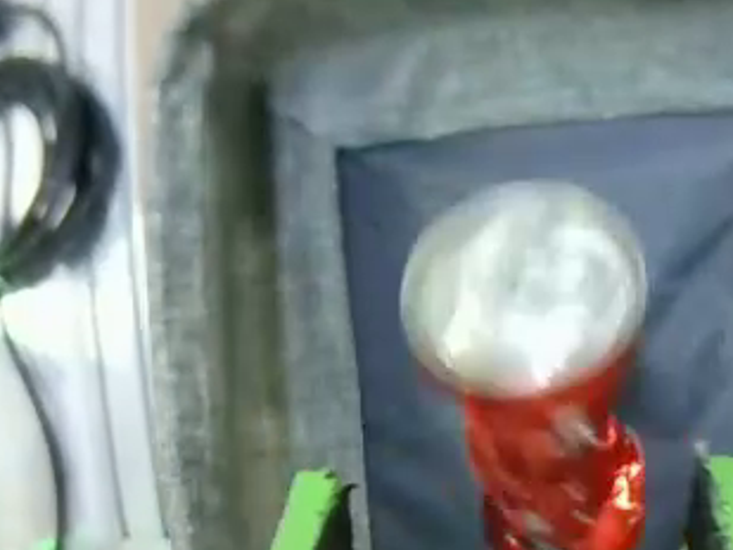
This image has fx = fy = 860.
Input: How far from the camera would you say the basket at pixel (207, 316) is?
a) 57 millimetres b) 251 millimetres c) 120 millimetres
Output: b) 251 millimetres
Input: how far away is pixel (622, 126) from the camera in this shot
a) 1178 millimetres b) 277 millimetres c) 571 millimetres
Output: b) 277 millimetres
Input: For pixel (93, 171) and pixel (226, 472), how much farther from the camera is the first?
a) 230 millimetres b) 145 millimetres c) 571 millimetres d) 362 millimetres
Output: a) 230 millimetres
Input: Need depth of pixel (27, 446) from the camera.
a) 682 millimetres b) 324 millimetres c) 991 millimetres d) 470 millimetres
Output: d) 470 millimetres
